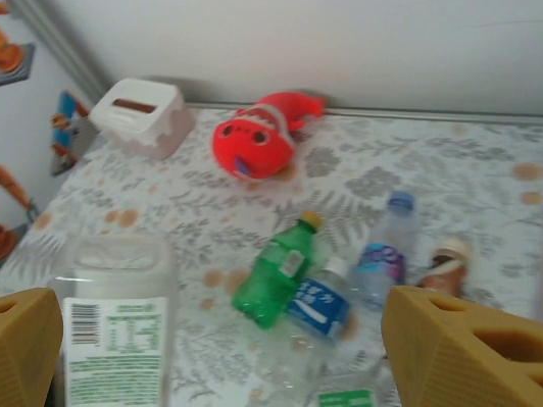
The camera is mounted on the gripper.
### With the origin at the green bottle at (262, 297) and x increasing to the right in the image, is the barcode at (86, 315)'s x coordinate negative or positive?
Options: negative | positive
negative

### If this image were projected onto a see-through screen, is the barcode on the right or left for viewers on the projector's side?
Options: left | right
left

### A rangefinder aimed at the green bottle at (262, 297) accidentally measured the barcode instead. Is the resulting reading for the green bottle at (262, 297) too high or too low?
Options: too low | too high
too low

